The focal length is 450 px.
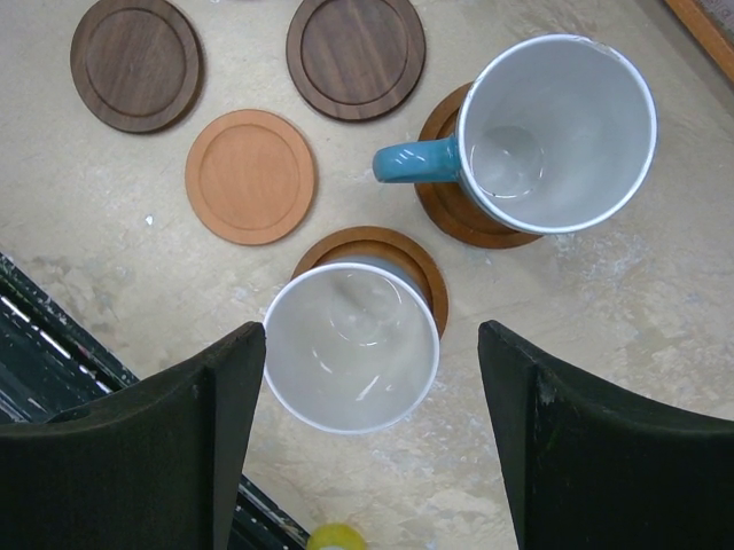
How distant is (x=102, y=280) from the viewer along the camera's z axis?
1.068 feet

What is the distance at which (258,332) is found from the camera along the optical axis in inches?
5.61

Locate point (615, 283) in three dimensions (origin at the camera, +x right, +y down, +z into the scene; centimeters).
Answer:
(16.4, 0.2, 30.5)

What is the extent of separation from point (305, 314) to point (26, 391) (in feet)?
0.800

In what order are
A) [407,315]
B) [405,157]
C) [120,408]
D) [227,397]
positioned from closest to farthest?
[120,408], [227,397], [405,157], [407,315]

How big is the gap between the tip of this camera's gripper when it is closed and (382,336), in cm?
16.6

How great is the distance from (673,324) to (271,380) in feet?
0.895

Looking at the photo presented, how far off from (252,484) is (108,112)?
287mm

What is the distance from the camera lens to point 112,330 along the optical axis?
1.085ft

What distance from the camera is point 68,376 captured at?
334mm

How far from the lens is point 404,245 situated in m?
0.300

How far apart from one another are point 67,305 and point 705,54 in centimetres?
46.9

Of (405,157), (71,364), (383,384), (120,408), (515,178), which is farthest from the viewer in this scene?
(71,364)

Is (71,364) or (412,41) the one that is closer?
(412,41)

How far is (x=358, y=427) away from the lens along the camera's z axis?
8.40 inches

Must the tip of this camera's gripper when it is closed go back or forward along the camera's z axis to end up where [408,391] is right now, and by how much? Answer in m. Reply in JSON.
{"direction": "forward", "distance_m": 0.072}

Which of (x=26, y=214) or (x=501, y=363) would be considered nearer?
(x=501, y=363)

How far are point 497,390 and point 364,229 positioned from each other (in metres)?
0.191

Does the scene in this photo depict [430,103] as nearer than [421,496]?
Yes

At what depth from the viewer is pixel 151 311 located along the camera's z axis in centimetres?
32.7

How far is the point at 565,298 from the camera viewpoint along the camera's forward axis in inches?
12.14

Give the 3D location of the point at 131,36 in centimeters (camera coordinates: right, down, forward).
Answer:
(-16.1, -16.2, 29.4)

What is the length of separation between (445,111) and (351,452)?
24.8 centimetres

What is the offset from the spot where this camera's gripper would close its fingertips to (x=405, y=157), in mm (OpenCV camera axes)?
(15, -73, 59)

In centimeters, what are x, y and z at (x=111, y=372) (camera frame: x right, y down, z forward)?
(-19.8, 6.9, 33.5)

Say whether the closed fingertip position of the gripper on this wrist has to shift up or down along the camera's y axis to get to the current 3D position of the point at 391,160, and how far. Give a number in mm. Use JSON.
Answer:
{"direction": "up", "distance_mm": 72}

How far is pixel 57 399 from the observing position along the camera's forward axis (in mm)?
336
